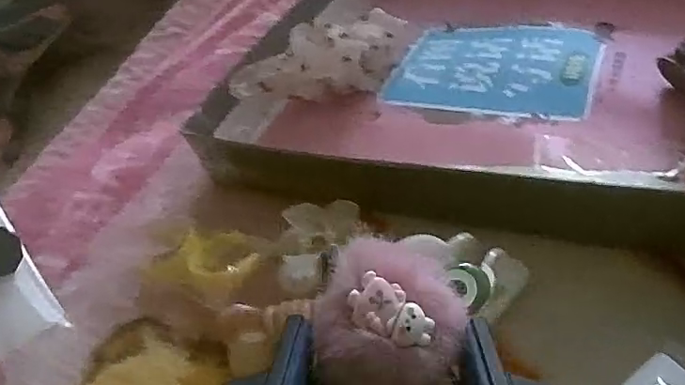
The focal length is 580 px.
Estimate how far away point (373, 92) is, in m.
0.342
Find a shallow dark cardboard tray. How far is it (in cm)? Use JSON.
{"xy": [597, 213], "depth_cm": 21.1}
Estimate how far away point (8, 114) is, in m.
0.468
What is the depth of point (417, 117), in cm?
31.5
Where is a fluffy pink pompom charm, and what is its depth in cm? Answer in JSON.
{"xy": [388, 319], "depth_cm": 10.9}
